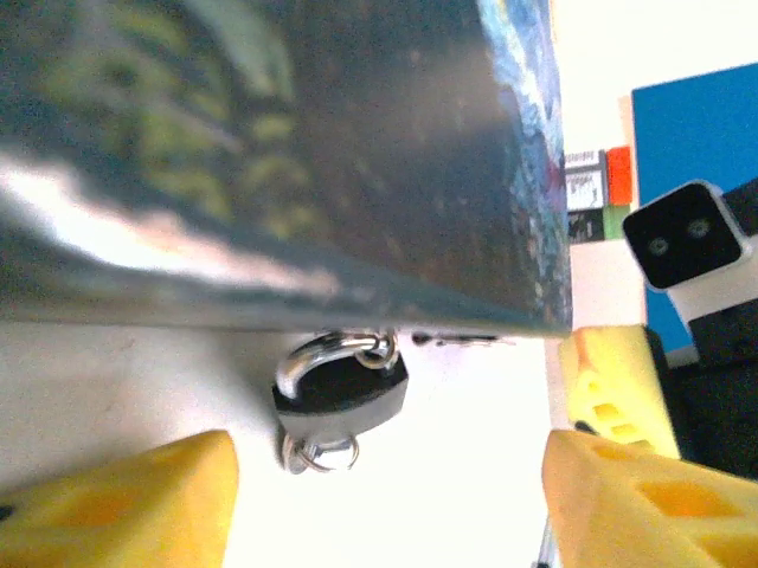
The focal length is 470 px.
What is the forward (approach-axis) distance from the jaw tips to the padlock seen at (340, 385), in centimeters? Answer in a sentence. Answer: To be level with the padlock seen at (340, 385), the gripper must still advance 2.4 centimeters.
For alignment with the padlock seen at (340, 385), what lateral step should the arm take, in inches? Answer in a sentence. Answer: The horizontal offset in the image from the tool tip to the padlock seen at (340, 385) is 0.5 inches to the left.
